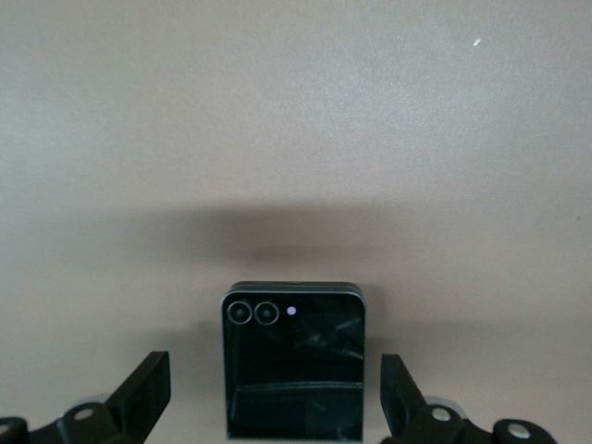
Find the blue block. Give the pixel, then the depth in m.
No blue block in this image.
